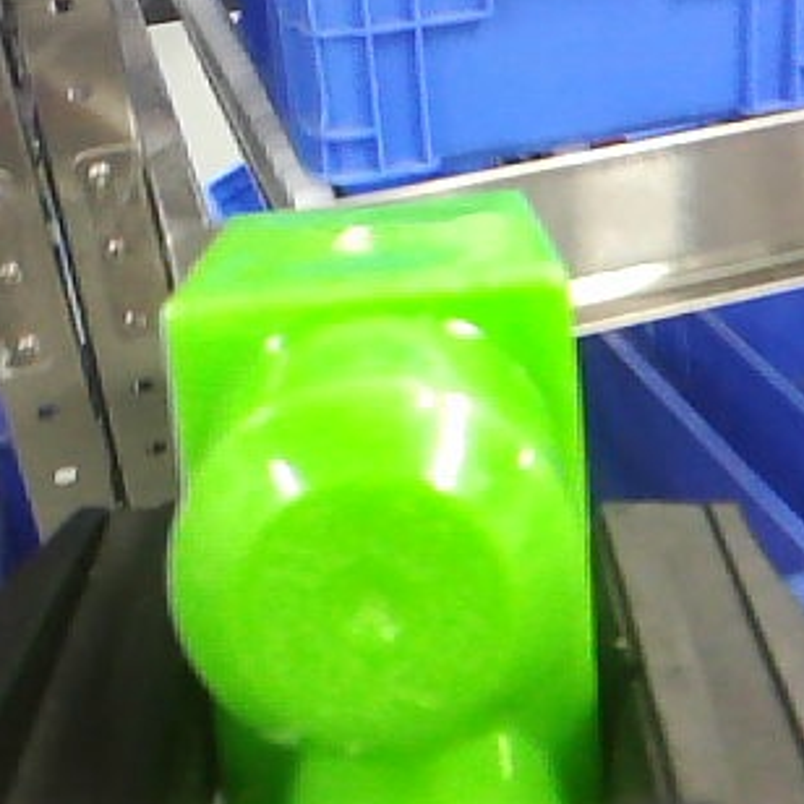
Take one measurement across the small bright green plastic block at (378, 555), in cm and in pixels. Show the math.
Real size ≈ 3.0 cm
Edge pixels: (167, 566), (587, 545)
Size in the image = √((587 − 167)² + (566 − 545)²) = 421 px
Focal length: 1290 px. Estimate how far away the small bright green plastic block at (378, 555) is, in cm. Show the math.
Distance from the camera = focal length × real size / size in the image = 1290 × 3.0 / 421 = 9.2 cm
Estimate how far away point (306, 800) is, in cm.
9.5
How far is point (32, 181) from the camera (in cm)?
68.1
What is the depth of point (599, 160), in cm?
63.4
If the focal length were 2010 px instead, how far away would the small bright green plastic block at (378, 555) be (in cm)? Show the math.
Distance from the camera = focal length × real size / size in the image = 2010 × 3.0 / 421 = 14.3 cm
